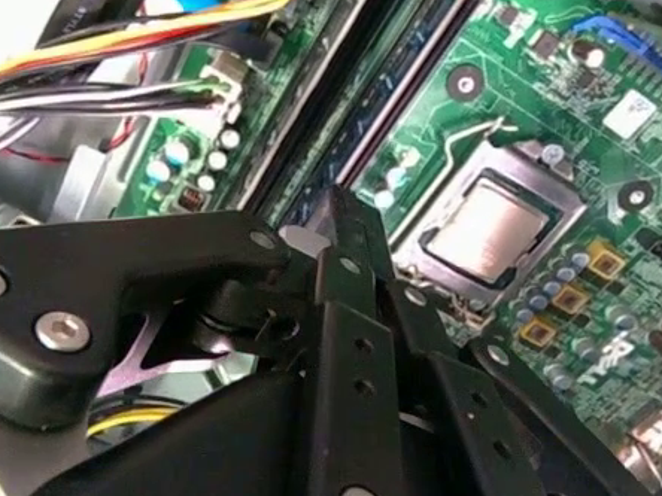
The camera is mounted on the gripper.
**Question:** Kindly provide the distance between the spot at pixel (x=131, y=148) and the silver processor seen at (x=488, y=231).
**Answer:** Approximately 13.0 cm

**Question:** In this picture, how far from the camera is the spot at pixel (x=342, y=60)?
**Answer:** Approximately 18.3 cm

**Question:** Depth of the silver processor seen at (x=488, y=231) from the viewer?
**Answer:** Approximately 21.1 cm

**Question:** Estimate the true distance between the spot at pixel (x=70, y=212) and the spot at pixel (x=279, y=250).
**Answer:** Approximately 13.1 cm

**Question:** Of the spot at pixel (x=279, y=250) and the spot at pixel (x=115, y=277), is the latter farther from the camera?
**Answer:** No

**Question:** How far away from the viewer does the spot at pixel (x=70, y=212) sit?
**Answer:** Approximately 21.8 cm

**Question:** What's the depth of the spot at pixel (x=357, y=405) in this frame?
**Answer:** Approximately 8.0 cm

